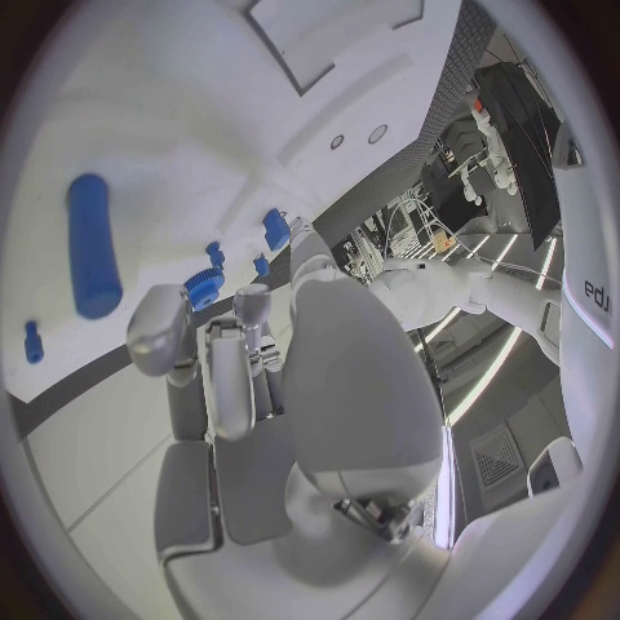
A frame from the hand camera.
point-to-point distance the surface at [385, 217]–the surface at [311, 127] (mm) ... 691
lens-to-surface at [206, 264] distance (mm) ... 164
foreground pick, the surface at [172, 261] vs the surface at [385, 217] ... surface at [172, 261]
